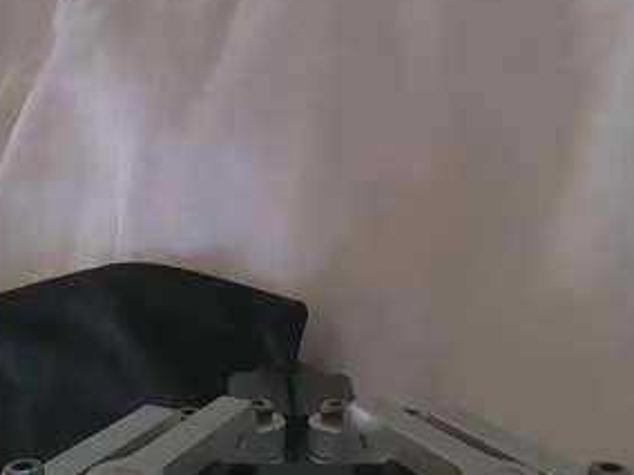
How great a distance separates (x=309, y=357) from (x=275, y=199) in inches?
2.12

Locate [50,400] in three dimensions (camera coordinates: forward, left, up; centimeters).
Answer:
(25.1, 7.7, -4.7)

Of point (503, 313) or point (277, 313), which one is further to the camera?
point (277, 313)

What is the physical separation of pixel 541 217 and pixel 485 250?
15mm

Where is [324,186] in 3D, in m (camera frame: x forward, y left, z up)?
(0.248, -0.002, 0.015)

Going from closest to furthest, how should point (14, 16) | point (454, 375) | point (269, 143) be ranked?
1. point (454, 375)
2. point (269, 143)
3. point (14, 16)

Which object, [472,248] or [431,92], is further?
[431,92]

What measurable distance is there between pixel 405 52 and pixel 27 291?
147 millimetres

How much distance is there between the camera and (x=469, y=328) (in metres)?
0.200

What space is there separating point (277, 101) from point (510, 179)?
0.090m

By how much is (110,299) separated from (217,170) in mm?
52

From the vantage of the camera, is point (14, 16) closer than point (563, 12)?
No

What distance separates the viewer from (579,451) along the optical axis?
0.164 m

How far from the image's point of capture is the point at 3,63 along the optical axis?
487 millimetres

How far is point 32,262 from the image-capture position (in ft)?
1.002

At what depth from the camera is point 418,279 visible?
8.51 inches

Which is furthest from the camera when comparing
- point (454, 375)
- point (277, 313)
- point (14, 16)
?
point (14, 16)

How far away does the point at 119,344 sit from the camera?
0.794ft

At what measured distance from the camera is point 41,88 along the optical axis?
1.289ft

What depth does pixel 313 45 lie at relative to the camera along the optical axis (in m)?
0.288

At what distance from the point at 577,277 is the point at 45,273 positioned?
18.2 cm

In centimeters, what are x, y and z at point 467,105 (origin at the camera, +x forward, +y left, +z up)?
(24.0, -4.0, 3.6)

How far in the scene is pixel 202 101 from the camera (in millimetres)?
299
